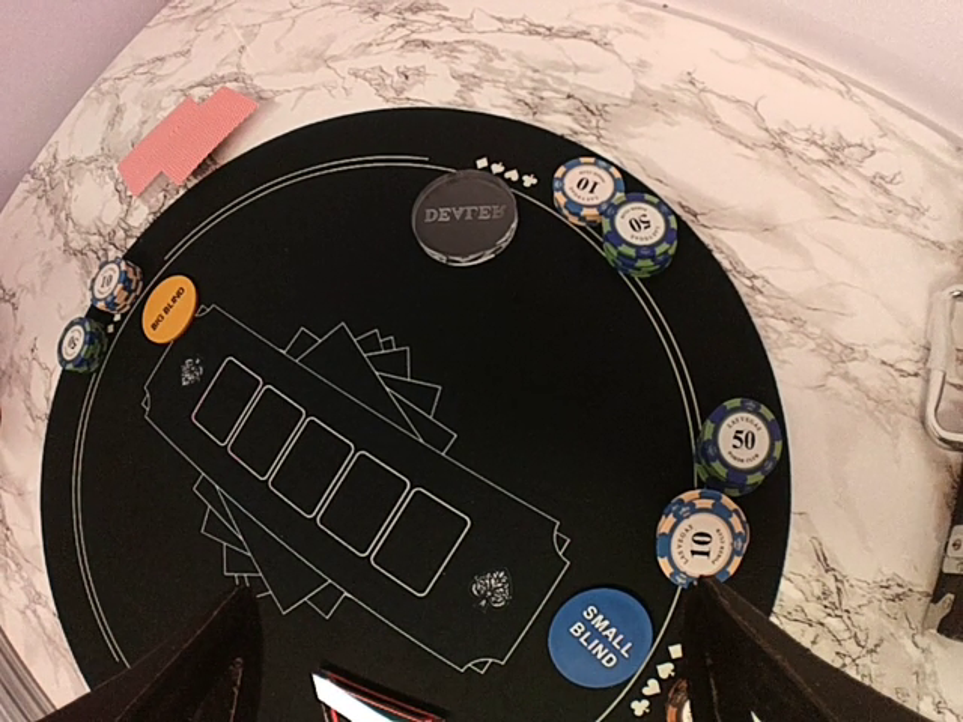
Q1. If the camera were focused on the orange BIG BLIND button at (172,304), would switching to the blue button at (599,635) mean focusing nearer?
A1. Yes

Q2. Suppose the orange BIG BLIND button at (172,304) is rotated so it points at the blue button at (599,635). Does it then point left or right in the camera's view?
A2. Right

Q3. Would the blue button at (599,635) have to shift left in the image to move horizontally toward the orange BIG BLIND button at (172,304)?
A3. Yes

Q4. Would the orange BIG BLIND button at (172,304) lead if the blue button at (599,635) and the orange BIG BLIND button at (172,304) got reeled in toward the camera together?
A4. No

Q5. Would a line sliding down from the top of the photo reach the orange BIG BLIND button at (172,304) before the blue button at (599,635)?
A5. Yes

